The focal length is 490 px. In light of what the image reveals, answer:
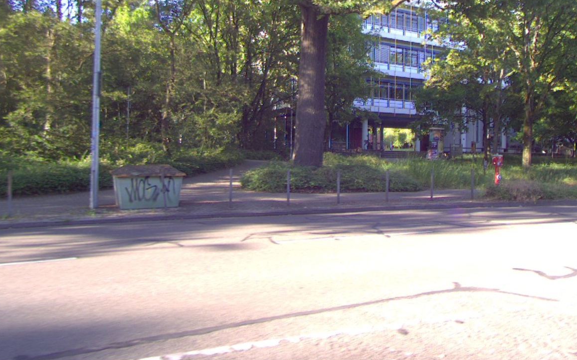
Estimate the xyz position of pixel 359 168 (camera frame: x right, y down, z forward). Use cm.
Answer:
(242, -39, 1657)

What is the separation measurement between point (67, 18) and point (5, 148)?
450 centimetres

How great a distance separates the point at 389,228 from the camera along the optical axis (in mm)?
8999

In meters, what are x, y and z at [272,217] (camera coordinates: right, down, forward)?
(-0.32, 0.75, 10.37)

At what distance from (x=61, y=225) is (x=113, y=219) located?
3.46 feet

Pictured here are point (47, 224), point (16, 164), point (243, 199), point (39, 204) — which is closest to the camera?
point (47, 224)

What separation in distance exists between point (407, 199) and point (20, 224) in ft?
30.6

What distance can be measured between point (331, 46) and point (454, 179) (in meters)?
13.8

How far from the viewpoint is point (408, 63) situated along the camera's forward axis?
59.5 meters

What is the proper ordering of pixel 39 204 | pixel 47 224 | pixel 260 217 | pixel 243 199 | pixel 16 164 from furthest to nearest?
pixel 16 164
pixel 243 199
pixel 39 204
pixel 260 217
pixel 47 224

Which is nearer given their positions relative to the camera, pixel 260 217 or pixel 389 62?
pixel 260 217

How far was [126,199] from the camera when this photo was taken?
1150 centimetres

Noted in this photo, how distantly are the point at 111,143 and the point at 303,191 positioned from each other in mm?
8149

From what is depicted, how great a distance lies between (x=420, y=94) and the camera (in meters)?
37.7

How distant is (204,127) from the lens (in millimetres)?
20879

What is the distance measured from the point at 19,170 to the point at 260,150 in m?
15.8

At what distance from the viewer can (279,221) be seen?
382 inches

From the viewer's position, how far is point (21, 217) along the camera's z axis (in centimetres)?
979

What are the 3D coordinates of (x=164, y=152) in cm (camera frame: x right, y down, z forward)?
(-451, -96, 1783)

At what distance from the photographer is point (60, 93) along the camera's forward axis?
1402 cm

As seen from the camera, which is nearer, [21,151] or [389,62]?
[21,151]

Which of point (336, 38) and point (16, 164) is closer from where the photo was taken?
point (16, 164)

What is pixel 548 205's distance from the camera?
13.3 meters
